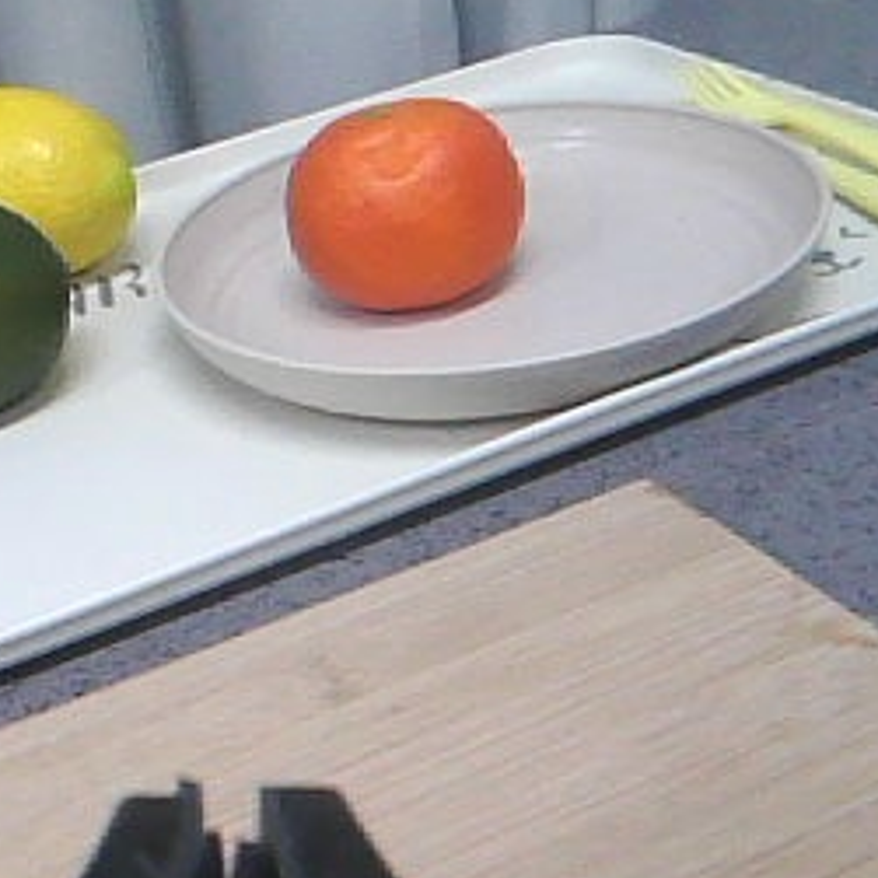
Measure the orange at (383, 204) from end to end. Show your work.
Physical span ~ 6.9 cm
Opposite edges: (288, 204), (522, 204)
Span in pixels = 522 - 288 = 234 px
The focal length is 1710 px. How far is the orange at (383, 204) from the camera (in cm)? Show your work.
Depth = focal length * physical span / span in pixels = 1710 * 6.9 / 234 = 50.4 cm
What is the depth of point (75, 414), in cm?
50.4
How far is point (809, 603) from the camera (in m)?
0.349
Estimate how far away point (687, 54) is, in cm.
65.3
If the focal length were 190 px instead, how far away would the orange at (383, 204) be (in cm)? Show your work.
Depth = focal length * physical span / span in pixels = 190 * 6.9 / 234 = 5.6 cm
